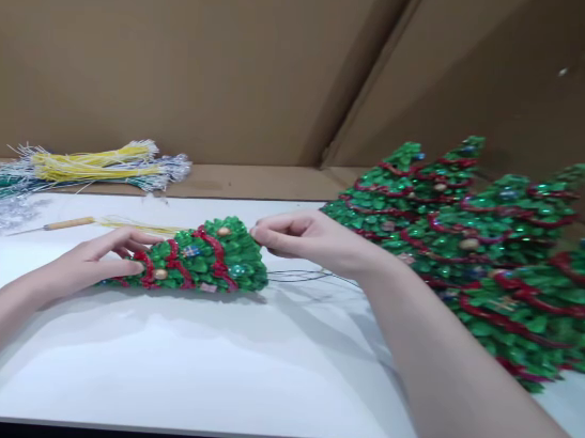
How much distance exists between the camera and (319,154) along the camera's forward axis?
76.7 cm

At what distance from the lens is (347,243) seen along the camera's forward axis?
0.340 m

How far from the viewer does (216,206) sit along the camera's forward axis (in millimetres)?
550

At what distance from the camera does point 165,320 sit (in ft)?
1.019

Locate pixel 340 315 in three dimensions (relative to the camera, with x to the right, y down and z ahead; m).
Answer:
(0.041, 0.126, 0.400)

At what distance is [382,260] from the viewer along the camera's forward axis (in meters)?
0.337

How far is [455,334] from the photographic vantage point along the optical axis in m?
0.317

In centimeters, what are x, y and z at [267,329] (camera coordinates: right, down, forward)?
(-2.1, 13.7, 34.8)

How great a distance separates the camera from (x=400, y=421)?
1.025ft

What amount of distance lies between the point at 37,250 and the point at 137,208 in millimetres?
181

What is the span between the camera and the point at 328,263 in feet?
1.118

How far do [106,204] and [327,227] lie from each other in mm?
310

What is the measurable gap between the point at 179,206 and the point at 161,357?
1.017ft

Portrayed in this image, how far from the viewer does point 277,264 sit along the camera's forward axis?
0.439m

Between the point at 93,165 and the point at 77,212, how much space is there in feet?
0.423

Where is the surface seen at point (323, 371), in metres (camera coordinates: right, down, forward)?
(0.022, 0.166, 0.327)
